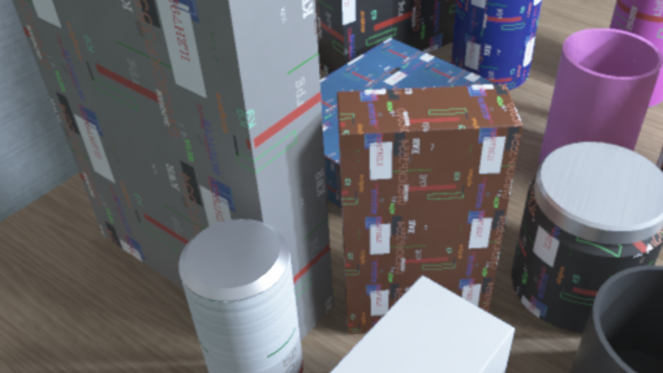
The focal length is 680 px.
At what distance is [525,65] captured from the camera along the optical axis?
641 millimetres

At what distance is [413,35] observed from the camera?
2.257ft

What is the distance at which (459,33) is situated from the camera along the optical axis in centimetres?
63.5

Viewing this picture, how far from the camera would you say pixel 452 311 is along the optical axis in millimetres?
349

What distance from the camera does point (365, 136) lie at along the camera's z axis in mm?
341

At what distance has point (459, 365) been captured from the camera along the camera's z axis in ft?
1.065
